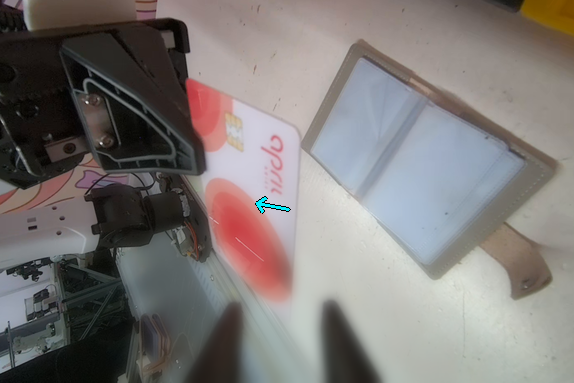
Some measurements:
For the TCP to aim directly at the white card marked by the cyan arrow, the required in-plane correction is 8 mm left and 30 mm up.
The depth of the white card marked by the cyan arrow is 98 mm.
